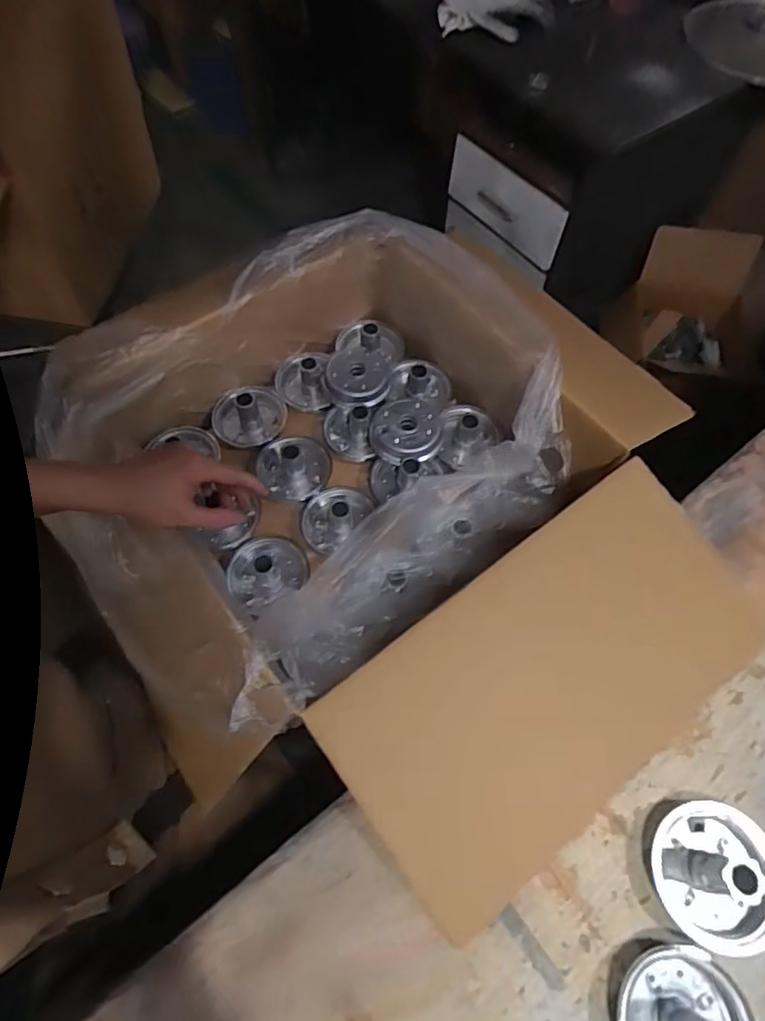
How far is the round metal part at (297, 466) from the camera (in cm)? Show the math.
Edge pixels: (253, 470), (331, 470)
Physical size ≈ 9.5 cm
Size in the image = 331 - 253 = 78 px
Focal length ≈ 570 px
Depth = focal length × physical size / size in the image = 570 × 9.5 / 78 = 69.4 cm
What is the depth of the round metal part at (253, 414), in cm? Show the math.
Edge pixels: (210, 418), (286, 418)
Physical size ≈ 9.7 cm
Size in the image = 286 - 210 = 76 px
Depth = focal length × physical size / size in the image = 570 × 9.7 / 76 = 72.8 cm
